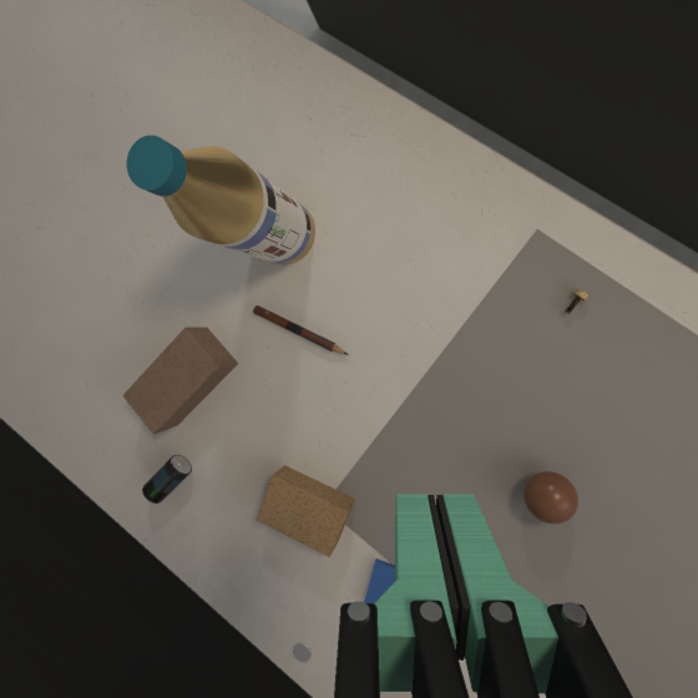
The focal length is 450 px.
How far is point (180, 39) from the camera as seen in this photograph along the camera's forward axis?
18.22 inches

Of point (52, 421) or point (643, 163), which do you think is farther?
point (643, 163)

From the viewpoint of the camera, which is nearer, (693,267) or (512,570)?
(512,570)

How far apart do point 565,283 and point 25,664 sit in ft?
2.306

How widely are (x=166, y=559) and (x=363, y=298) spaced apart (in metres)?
0.365

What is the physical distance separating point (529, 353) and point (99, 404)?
1.519ft

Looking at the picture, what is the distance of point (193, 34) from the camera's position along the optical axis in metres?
0.459

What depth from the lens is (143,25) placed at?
0.471 metres

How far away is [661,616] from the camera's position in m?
0.388

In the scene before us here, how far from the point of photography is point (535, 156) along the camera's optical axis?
1098 millimetres

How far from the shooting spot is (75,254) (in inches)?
20.02

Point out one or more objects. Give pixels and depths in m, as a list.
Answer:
- bottle (223, 200): 0.289 m
- coin (302, 652): 0.468 m
- battery (167, 479): 0.467 m
- bolt (578, 297): 0.381 m
- pen (298, 329): 0.441 m
- ball (551, 497): 0.364 m

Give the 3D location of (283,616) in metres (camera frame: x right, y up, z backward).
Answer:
(-0.069, -0.281, -0.473)

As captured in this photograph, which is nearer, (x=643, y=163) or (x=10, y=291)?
(x=10, y=291)

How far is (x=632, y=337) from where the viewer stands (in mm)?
380

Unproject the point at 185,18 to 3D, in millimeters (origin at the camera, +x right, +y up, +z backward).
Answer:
(-168, 338, -460)

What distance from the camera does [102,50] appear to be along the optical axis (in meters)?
0.485

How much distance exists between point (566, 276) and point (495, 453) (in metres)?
0.169
